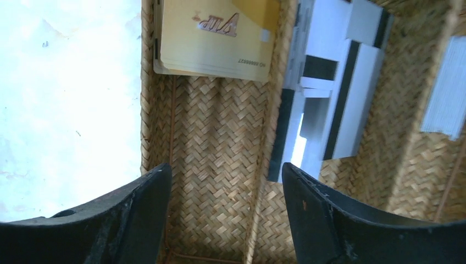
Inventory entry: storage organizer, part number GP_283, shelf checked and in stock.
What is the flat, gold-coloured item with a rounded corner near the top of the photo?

A plastic-looking card

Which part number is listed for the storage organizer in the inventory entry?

The part number listed is GP_283.

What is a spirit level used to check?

A spirit level is used to check whether a surface is perfectly horizontal or vertical.

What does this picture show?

It shows a brown woven organizer with flat cards in its compartments, seen from above with two dark gripper fingers at the bottom.

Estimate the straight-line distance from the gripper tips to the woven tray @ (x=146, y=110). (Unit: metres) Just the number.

0.062

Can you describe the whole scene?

A brown woven tray divided into compartments sits on a pale surface. One compartment holds a gold-coloured card, while another holds several pale cards with dark stripes. Two dark gripper fingers reach in from the bottom edge.

